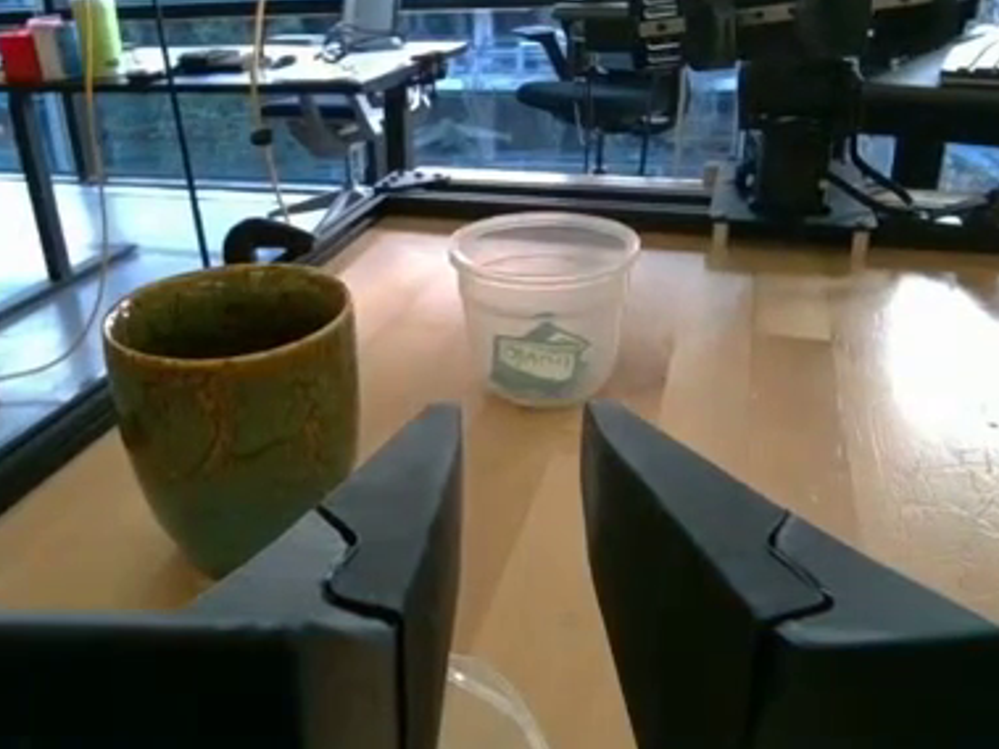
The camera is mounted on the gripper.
Would a 40 mm slot accommodate the round cup at (x=533, y=299) widthwise? (Y/N)
N.
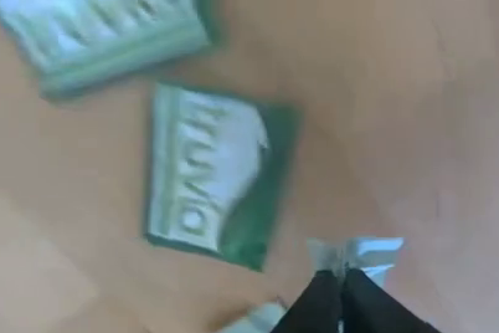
Would a 80 mm slot accommodate the green Truvia sachet at (x=224, y=134) widthwise? (Y/N)
Y.
